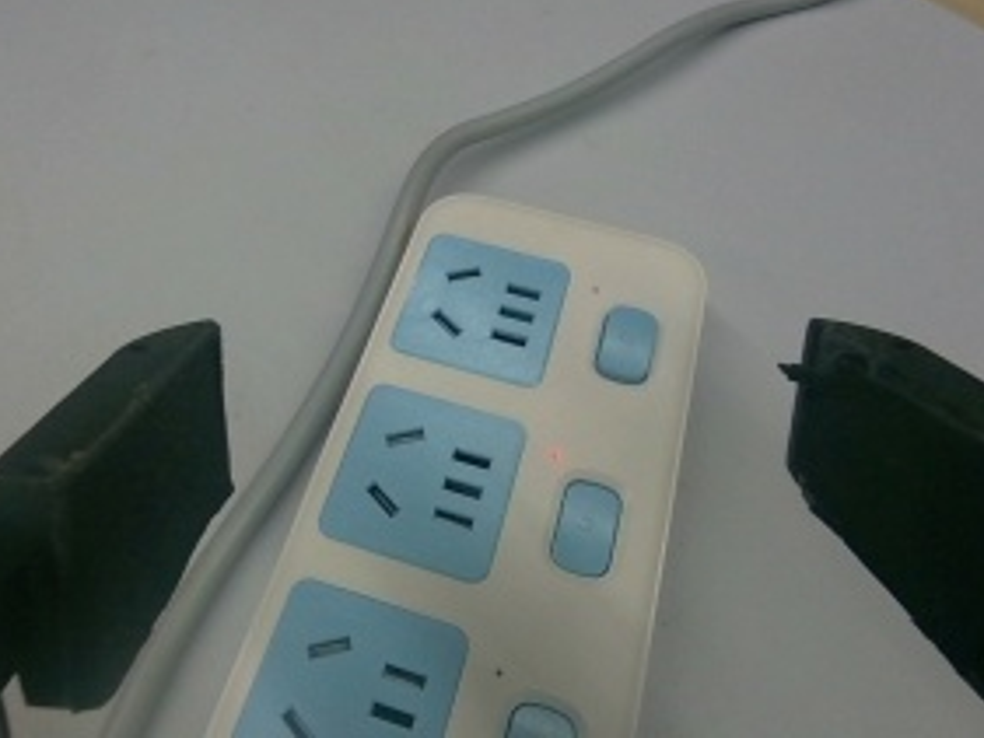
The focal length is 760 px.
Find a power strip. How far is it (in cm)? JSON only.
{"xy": [499, 477], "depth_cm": 15.0}
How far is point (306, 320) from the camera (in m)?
0.20
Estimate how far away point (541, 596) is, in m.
0.14
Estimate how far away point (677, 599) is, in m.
0.17
